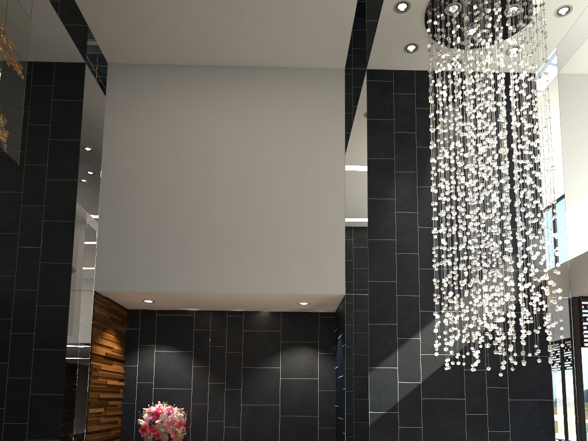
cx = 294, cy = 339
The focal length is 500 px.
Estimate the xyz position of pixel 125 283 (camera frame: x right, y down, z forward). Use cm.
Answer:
(-215, -71, 633)

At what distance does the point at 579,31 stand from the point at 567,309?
11.1 ft

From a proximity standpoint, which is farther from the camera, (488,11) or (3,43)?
(488,11)

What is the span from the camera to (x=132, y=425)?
738 cm

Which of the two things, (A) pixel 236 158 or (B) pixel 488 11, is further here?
(A) pixel 236 158

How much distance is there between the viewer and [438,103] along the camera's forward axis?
6.06 metres

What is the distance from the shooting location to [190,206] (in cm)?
647

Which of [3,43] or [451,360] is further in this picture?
[451,360]

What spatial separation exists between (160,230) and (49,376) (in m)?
2.30

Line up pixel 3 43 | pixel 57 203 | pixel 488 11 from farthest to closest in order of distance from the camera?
1. pixel 57 203
2. pixel 488 11
3. pixel 3 43

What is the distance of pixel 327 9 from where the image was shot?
5735 millimetres

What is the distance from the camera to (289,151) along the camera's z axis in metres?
6.59

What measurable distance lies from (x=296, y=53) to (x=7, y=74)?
3440mm

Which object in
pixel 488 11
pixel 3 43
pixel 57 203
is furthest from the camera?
pixel 57 203

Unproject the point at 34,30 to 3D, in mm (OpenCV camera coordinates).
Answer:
(-3205, -3816, 6108)

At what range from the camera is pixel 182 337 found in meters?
7.56

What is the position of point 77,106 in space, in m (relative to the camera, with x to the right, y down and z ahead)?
(-2.89, -3.11, 6.61)

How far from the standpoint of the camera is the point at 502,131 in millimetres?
5538

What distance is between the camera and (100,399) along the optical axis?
6.55m

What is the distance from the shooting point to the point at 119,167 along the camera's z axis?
6519 mm

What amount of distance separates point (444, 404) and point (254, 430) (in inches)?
110

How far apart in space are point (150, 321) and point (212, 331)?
3.18 feet

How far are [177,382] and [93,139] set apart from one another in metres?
3.53
